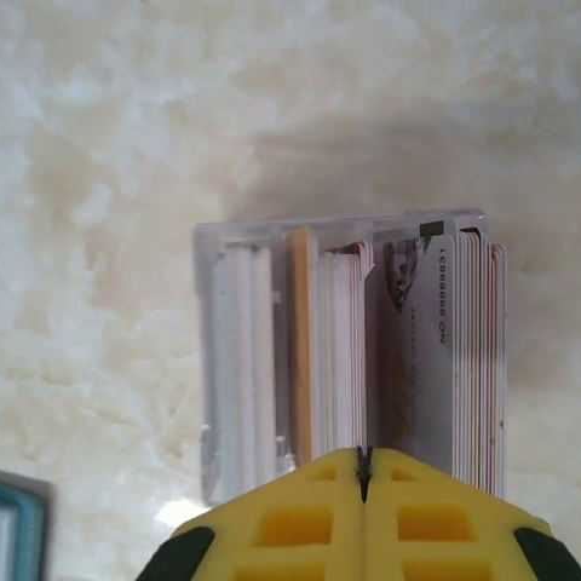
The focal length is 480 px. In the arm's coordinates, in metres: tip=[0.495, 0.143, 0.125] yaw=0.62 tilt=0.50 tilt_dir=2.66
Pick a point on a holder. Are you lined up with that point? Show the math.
Holder: pixel (0, 533)
Spot straight below the gripper: (402, 416)
Error right in the picture ≈ -0.209 m
Error up in the picture ≈ -0.084 m
Picture right, in the arm's axes = (cos(yaw), sin(yaw)) = (cos(0.62), sin(0.62)) = (0.814, 0.581)
Picture up, in the arm's axes = (-sin(yaw), cos(yaw)) = (-0.581, 0.814)
Move = error right × picture right + error up × picture up = -0.209 × (0.814, 0.581) + (-0.084) × (-0.581, 0.814) = (-0.121, -0.190) m
Target = tip + move = (0.495, 0.143) + (-0.121, -0.190) = (0.374, -0.047) m
Length of the move = √((-0.121)² + (-0.190)²) = 0.225 m
Lined up (within 0.02 m)? 0.225 ≥ 0.02, so no
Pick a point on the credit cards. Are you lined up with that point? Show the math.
Credit cards: pixel (436, 339)
Spot straight below the gripper: (402, 416)
Error right in the picture ≈ 0.010 m
Error up in the picture ≈ 0.023 m
Picture right, in the arm's axes = (cos(yaw), sin(yaw)) = (cos(0.62), sin(0.62)) = (0.814, 0.581)
Picture up, in the arm's axes = (-sin(yaw), cos(yaw)) = (-0.581, 0.814)
Move = error right × picture right + error up × picture up = 0.010 × (0.814, 0.581) + 0.023 × (-0.581, 0.814) = (-0.005, 0.025) m
Target = tip + move = (0.495, 0.143) + (-0.005, 0.025) = (0.490, 0.168) m
Length of the move = √((-0.005)² + 0.025²) = 0.025 m
Lined up (within 0.02 m)? 0.025 ≥ 0.02, so no
